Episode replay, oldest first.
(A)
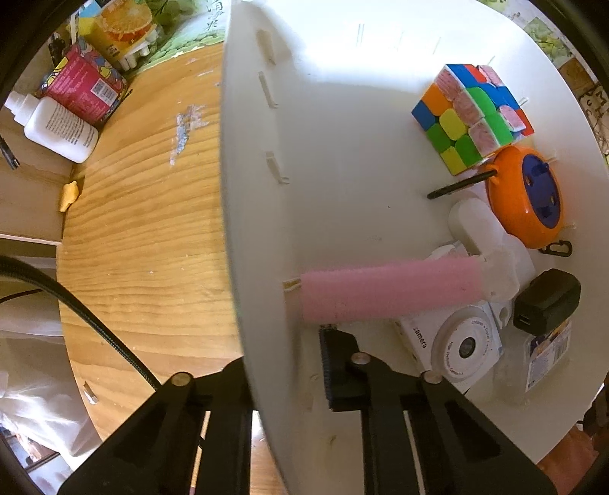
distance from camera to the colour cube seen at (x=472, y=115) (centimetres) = 21.9
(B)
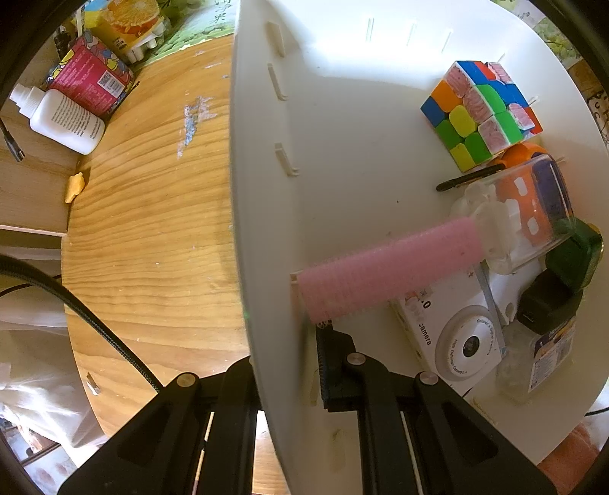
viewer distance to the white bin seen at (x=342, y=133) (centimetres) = 34.6
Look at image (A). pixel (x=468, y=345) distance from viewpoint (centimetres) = 26.3
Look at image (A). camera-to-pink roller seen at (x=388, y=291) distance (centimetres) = 23.4
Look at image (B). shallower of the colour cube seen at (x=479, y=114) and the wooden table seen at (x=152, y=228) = colour cube
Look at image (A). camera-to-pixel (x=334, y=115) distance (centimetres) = 35.7
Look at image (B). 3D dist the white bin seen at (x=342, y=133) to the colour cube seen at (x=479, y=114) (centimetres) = 22.6
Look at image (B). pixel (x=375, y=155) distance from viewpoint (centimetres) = 34.1
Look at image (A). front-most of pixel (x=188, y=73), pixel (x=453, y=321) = pixel (x=453, y=321)
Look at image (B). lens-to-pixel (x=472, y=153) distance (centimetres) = 27.6
